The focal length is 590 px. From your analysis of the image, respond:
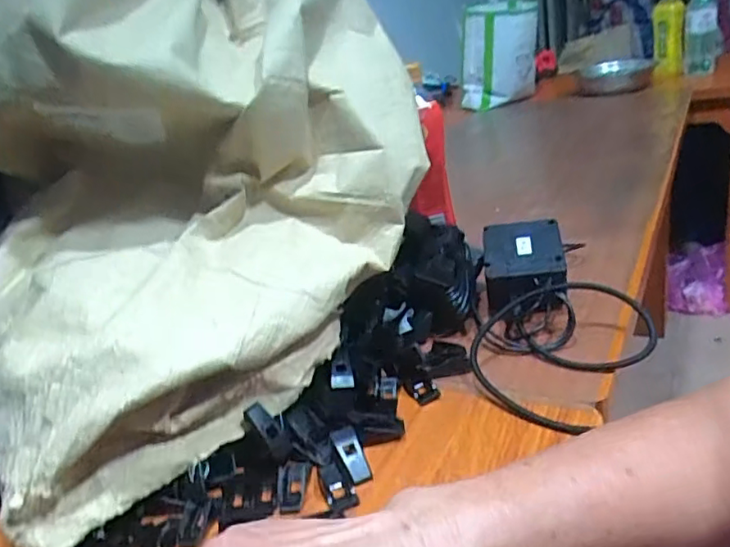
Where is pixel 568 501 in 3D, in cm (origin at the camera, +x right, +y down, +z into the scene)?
(8.8, 9.9, 25.8)

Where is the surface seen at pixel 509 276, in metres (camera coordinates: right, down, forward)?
(0.130, 0.003, 0.535)

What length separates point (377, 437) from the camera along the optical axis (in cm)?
42.6

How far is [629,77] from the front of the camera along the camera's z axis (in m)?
1.575

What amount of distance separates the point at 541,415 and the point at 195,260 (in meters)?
0.286

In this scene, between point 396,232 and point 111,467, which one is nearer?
point 111,467

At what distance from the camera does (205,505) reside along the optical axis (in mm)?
396

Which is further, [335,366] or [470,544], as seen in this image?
[335,366]

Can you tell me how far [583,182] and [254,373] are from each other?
0.806 metres

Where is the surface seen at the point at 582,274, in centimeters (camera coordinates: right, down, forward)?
(23.3, 0.1, 63.5)

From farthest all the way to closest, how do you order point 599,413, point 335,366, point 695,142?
1. point 695,142
2. point 335,366
3. point 599,413

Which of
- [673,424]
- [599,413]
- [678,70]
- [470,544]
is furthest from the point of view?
[678,70]

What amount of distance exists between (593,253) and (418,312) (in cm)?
23.7

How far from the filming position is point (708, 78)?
65.61 inches

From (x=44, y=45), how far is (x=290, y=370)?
0.299 meters

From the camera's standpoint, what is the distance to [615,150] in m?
1.411

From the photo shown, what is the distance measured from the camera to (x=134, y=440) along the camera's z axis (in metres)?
0.401

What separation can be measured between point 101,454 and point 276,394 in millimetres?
122

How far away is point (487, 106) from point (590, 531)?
5.228 ft

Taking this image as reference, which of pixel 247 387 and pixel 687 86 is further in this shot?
pixel 687 86

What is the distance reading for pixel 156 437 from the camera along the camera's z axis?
40.5cm

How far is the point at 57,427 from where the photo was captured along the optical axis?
37.4 cm

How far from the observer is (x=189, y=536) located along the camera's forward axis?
379 millimetres
